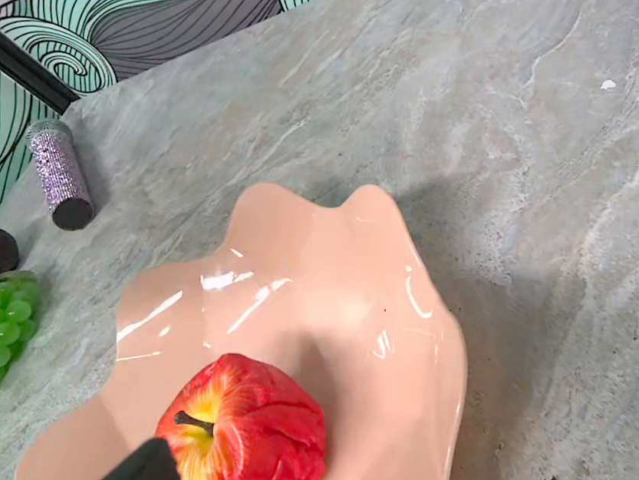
Operator: I want to know how far pixel (x=34, y=100) is from the camera. Tell me briefly.
Robot: 35.9 in, roughly.
Operator: Could you estimate how far pixel (x=611, y=299) is from the camera? Tell me briefly.
Robot: Roughly 9.0 in.
Operator: farther from camera: pixel (x=303, y=259) or pixel (x=175, y=120)? Tell me briefly.
Robot: Pixel (x=175, y=120) is further away.
Operator: Can you tell if pixel (x=272, y=390) is closer to the camera than pixel (x=96, y=209)? True or false?
Robot: true
Operator: Pixel (x=300, y=10) is how far from the camera? Tell me briefly.
Robot: Estimated at 23.7 in.
Operator: How far is pixel (x=300, y=10) from pixel (x=611, y=299)? Tell me briefly.
Robot: That's roughly 19.4 in.
